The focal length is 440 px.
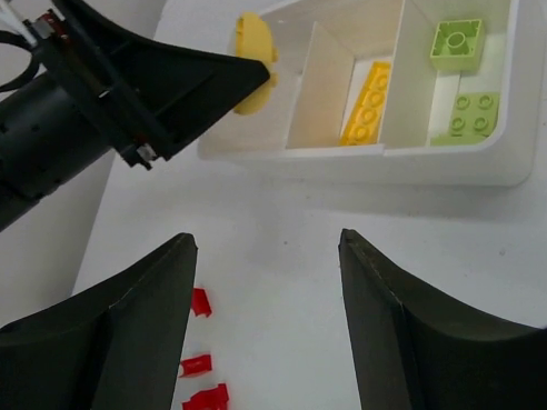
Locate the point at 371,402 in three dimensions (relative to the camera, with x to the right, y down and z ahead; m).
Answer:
(0.022, 0.044, 0.099)

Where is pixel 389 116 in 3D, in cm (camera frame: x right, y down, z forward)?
(8.0, -6.1, 29.8)

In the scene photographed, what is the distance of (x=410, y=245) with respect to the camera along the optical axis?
12.99 inches

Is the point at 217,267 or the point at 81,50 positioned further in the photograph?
the point at 217,267

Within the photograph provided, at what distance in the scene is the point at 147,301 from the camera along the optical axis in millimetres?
99

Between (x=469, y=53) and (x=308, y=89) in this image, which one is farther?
(x=308, y=89)

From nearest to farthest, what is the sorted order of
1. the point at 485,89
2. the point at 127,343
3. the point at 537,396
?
the point at 537,396
the point at 127,343
the point at 485,89

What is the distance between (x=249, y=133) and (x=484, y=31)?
0.220 metres

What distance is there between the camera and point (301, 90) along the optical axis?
0.359m

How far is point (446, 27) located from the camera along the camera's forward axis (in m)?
0.324

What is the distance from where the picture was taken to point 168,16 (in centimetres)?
77.3

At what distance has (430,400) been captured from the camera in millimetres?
60

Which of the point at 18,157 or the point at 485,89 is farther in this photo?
the point at 485,89

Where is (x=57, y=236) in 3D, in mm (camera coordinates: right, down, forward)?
(-385, 55, 790)

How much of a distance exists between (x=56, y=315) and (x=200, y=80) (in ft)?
0.628

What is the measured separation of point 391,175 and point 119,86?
190mm

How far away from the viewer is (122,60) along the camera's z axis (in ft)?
0.761

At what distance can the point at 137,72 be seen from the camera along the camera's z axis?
238 mm

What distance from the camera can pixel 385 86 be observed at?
1.197ft

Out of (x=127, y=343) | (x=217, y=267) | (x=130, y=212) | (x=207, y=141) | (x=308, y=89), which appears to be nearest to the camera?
(x=127, y=343)

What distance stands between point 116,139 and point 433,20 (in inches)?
9.87

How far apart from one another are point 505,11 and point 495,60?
34 mm

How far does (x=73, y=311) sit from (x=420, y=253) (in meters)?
0.280
